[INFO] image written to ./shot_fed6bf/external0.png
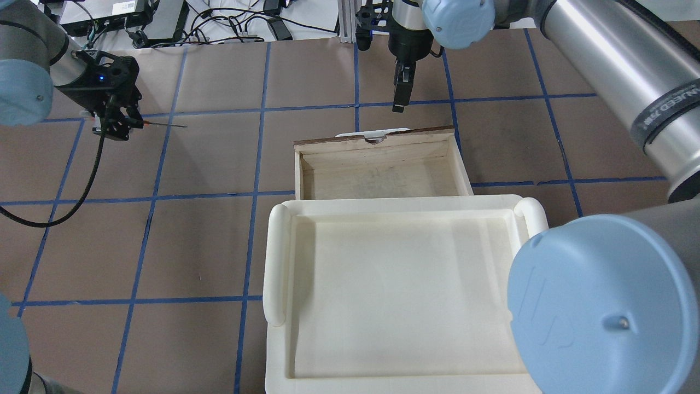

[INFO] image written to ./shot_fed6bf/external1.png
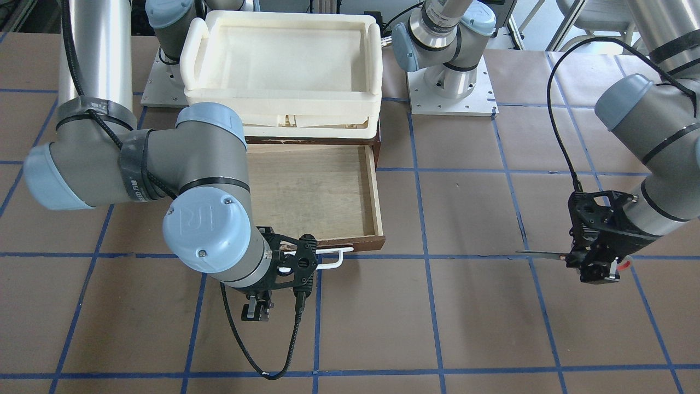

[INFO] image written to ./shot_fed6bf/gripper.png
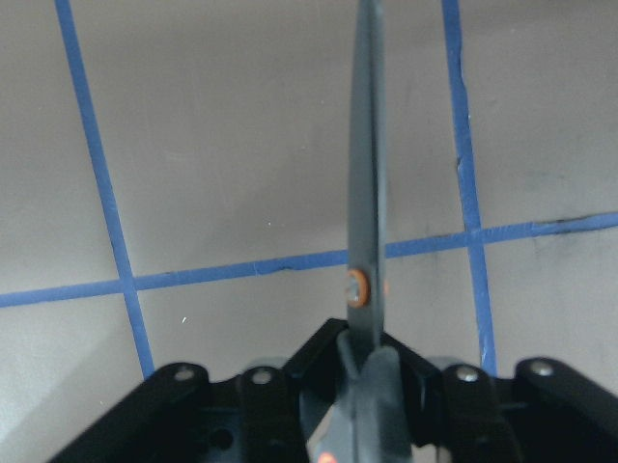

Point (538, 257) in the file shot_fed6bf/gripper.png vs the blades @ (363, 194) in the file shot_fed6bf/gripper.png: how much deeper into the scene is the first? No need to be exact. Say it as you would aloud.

Sixteen centimetres.

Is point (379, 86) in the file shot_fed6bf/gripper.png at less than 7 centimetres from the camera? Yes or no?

No.

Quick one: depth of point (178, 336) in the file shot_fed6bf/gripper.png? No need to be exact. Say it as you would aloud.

Thirty-two centimetres.

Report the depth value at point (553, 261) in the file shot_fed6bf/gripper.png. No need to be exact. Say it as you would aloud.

Twenty-nine centimetres.

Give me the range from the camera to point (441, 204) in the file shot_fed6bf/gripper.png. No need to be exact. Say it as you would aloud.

Twenty-nine centimetres.

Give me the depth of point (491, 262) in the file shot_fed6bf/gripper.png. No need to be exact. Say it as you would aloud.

Twenty-nine centimetres.

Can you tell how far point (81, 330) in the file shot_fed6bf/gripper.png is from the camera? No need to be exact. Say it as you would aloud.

Thirty-two centimetres.

